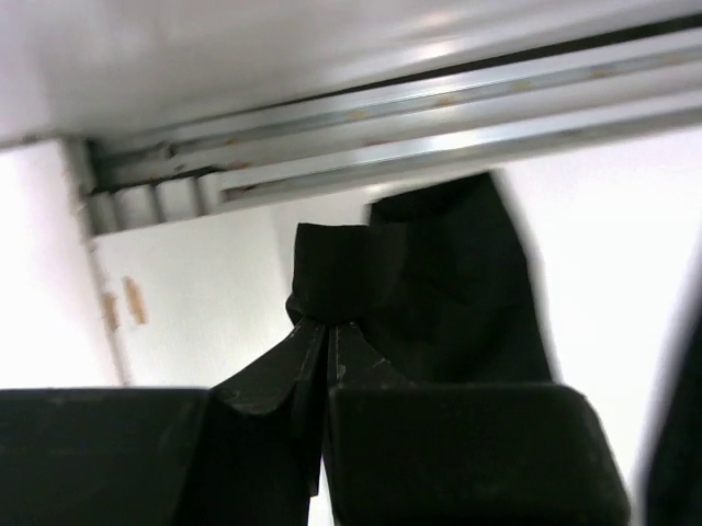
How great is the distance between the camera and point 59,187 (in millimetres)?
276

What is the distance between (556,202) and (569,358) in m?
0.095

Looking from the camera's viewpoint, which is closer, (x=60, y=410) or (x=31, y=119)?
(x=60, y=410)

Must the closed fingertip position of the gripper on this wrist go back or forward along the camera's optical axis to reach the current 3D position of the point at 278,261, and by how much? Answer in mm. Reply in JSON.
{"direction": "forward", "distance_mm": 118}

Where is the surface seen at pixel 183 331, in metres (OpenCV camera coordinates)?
(-0.109, 0.045, 0.280)

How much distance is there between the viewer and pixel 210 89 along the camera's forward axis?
10.66 inches

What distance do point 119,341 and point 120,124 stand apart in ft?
0.479

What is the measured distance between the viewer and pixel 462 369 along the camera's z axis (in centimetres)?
23.5

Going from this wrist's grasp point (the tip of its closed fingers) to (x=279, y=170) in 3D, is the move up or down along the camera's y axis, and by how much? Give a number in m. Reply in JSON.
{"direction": "up", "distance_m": 0.076}

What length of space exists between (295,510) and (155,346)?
24.5cm

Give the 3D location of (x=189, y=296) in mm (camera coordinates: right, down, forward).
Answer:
(-103, 22, 276)

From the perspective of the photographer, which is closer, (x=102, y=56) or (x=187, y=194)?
(x=102, y=56)

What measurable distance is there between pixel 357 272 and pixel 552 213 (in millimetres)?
160

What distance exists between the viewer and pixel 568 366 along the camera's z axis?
0.839ft

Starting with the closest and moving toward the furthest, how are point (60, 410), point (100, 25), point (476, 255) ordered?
point (60, 410) → point (100, 25) → point (476, 255)

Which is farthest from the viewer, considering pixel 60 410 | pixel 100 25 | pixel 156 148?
pixel 156 148

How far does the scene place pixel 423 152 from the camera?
0.868 feet

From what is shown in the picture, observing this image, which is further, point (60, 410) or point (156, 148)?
point (156, 148)

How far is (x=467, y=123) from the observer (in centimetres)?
27.2

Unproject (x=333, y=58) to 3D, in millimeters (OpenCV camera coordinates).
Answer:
(-9, -123, 258)

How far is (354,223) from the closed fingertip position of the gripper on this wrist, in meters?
0.117

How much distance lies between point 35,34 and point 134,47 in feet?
0.129

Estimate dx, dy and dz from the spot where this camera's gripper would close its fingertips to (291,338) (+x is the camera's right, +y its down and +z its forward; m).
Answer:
(-0.009, 0.003, -0.041)

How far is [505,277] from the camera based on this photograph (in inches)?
9.85

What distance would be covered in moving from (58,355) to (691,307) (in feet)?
1.330

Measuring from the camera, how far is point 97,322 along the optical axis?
285mm

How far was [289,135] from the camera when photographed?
0.963ft
